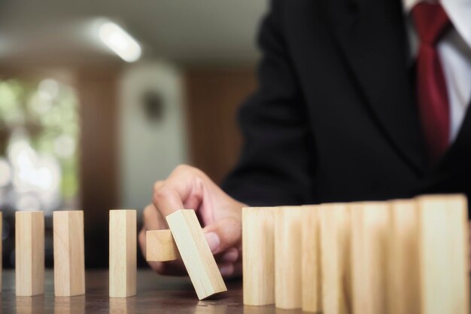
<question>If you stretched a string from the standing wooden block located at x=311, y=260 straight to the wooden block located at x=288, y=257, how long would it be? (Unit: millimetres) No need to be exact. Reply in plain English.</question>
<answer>Taking depth into account, the standing wooden block located at x=311, y=260 and the wooden block located at x=288, y=257 are 22 mm apart.</answer>
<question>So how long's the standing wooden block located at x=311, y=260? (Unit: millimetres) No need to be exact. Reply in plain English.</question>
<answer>The length of the standing wooden block located at x=311, y=260 is about 75 mm.</answer>
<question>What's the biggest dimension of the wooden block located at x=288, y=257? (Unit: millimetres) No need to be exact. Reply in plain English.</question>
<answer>Measured along its longest side, the wooden block located at x=288, y=257 is about 75 mm.</answer>
